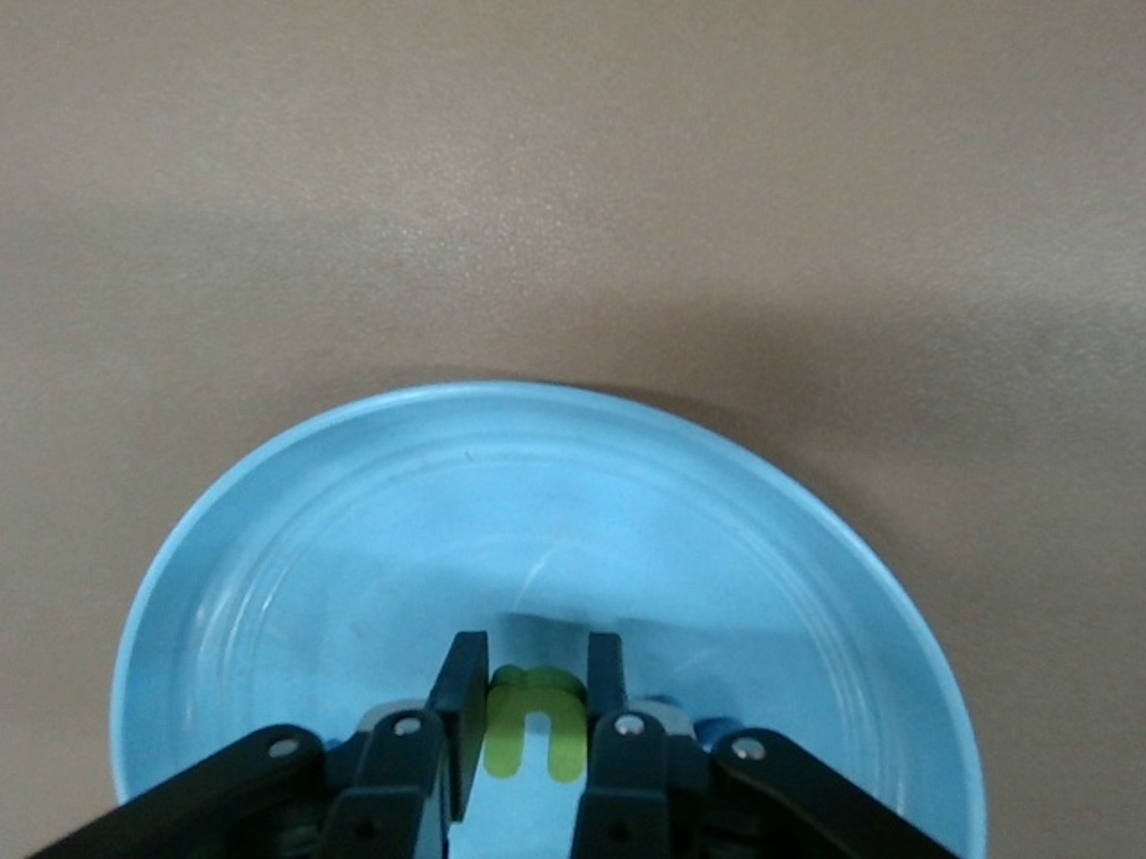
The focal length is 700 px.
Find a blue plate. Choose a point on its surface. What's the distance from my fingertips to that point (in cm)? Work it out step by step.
Where the fingertips would meet: at (535, 699), depth ≈ 16.4 cm
Blue plate: at (534, 514), depth ≈ 16.4 cm
Ahead = object depth - fingertip depth = 16.4 - 16.4 = 0.0 cm
Right of the fingertips ≈ 0.0 cm
Down from the fingertips ≈ -4.4 cm
Total distance = sqrt(ahead^2 + right^2 + down^2) = sqrt(0.0^2 + 0.0^2 + (-4.4)^2) = 4.4 cm
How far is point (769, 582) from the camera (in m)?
0.156
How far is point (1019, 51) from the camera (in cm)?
13.9
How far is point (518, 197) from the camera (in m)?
0.157
